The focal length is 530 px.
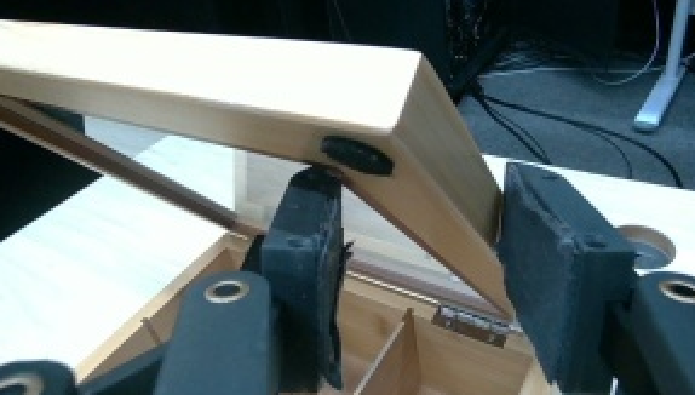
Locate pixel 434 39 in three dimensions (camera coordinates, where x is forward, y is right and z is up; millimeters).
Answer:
(1734, 294, 531)

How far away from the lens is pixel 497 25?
2126 mm

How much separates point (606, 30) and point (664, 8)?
0.214 meters

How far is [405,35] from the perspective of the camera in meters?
1.715

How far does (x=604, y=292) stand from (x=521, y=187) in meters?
0.025

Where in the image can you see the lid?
(168, 71)

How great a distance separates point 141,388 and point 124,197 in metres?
0.546

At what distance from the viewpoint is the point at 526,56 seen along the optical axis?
2.113m

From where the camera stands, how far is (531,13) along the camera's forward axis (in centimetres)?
207.4

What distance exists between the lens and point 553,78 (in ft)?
6.429

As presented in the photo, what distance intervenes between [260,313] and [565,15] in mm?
2210

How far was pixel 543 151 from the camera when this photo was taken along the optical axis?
5.227 ft

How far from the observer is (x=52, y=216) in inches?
22.21

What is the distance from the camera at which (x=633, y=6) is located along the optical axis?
6.165 ft

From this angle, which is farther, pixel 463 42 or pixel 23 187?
pixel 463 42

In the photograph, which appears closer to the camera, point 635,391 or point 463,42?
point 635,391

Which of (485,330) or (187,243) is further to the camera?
(187,243)

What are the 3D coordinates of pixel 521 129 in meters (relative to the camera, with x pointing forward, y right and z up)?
(1.712, 0.581, 0.226)
